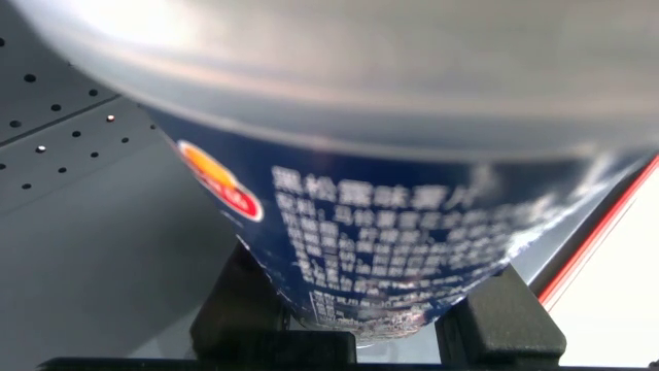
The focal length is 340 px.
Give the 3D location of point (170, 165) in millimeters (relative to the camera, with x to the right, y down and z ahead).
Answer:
(-132, -19, 275)

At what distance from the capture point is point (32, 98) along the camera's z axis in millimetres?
214

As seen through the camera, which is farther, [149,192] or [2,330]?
[149,192]

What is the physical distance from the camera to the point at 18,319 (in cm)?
20.5

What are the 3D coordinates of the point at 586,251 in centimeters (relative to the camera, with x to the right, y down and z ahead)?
(20.4, 5.0, 26.5)

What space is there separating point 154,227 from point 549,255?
30.3 centimetres

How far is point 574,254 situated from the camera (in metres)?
0.264

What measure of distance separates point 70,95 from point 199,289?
0.160 m

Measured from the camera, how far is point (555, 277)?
25.2 cm

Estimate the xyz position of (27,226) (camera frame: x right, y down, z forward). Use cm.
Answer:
(-21.6, 2.7, 23.6)

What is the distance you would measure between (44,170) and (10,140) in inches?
1.13

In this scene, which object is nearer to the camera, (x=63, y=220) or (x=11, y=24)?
(x=11, y=24)

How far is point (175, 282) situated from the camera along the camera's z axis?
22.5 cm

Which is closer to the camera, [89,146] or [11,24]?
[11,24]

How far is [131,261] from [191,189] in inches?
2.63

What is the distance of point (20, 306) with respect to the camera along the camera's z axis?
209 millimetres

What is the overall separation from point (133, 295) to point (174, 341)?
0.144ft

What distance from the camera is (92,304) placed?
0.699 feet

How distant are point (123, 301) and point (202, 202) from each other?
8.4 centimetres

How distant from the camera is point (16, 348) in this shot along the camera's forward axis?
0.196 meters

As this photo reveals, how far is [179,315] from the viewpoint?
213 millimetres
